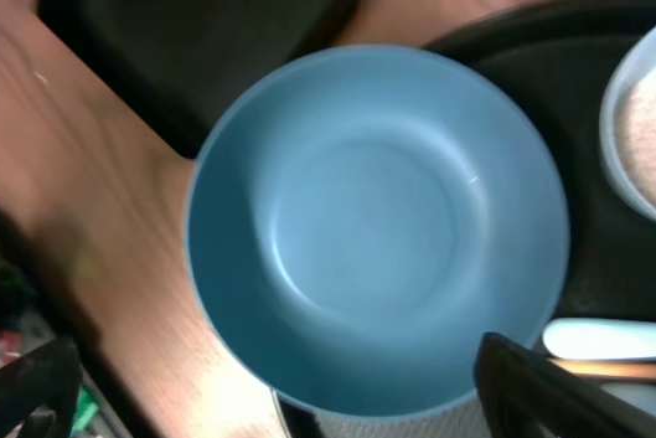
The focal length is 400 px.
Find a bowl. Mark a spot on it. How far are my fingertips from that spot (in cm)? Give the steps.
Where the fingertips would meet: at (277, 369), depth ≈ 9.5 cm
Bowl: at (376, 231), depth ≈ 27.0 cm
Ahead = object depth - fingertip depth = 27.0 - 9.5 = 17.5 cm
Right of the fingertips ≈ 6.6 cm
Down from the fingertips ≈ -2.8 cm
Distance = √(ahead² + right² + down²) = √(17.5² + 6.6² + (-2.8)²) = 18.9 cm
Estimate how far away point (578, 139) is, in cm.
23.2
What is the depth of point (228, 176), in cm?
25.8
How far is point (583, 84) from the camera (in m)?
0.233
